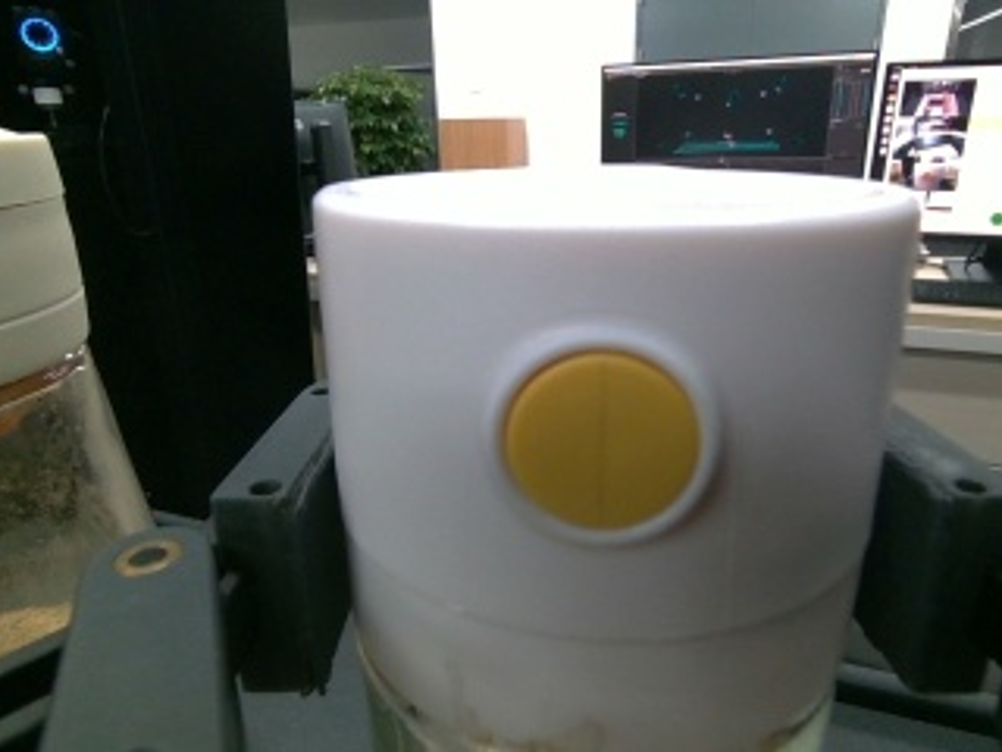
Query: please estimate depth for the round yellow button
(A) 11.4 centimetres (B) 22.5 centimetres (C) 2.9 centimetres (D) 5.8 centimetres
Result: (D)
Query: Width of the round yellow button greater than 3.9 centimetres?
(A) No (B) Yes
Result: (A)
